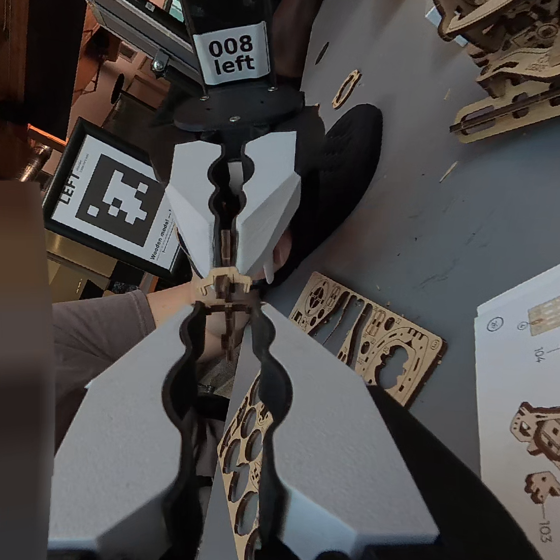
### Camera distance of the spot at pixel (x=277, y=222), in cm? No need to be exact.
The depth is 17 centimetres.

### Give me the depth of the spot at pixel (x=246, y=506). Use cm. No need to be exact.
Looks like 27 centimetres.

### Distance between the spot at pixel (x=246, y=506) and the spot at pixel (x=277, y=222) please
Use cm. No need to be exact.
~21 centimetres

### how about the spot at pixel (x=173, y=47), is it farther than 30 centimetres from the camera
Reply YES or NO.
YES

